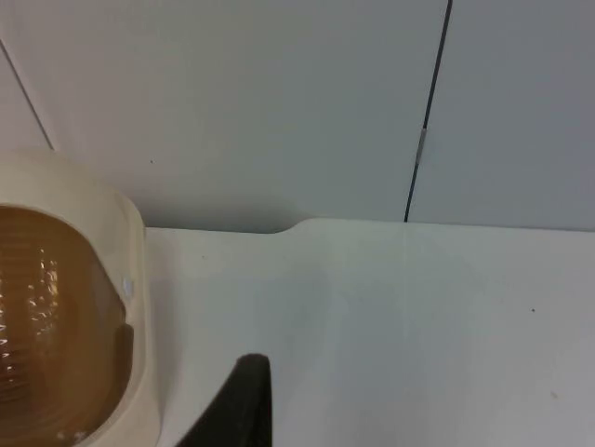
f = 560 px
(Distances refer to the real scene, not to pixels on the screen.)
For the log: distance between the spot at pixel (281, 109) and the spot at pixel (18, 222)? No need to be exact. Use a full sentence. Going straight from the spot at pixel (281, 109) to the spot at pixel (18, 222) covers 28 cm.
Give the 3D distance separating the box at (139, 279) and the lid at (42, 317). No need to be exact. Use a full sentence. Measured in 3D, the distance from the box at (139, 279) to the lid at (42, 317) is 10 cm.
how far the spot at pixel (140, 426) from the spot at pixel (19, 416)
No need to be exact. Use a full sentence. The distance separating the spot at pixel (140, 426) and the spot at pixel (19, 416) is roughly 11 cm.
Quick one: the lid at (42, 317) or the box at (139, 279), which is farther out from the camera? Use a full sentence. Comparing how far the box at (139, 279) and the lid at (42, 317) are from the camera, the farther is the box.
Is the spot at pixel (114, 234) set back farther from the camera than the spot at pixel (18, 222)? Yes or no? Yes
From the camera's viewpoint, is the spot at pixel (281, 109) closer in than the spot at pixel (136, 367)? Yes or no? No
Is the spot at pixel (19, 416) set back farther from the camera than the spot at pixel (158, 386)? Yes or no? No
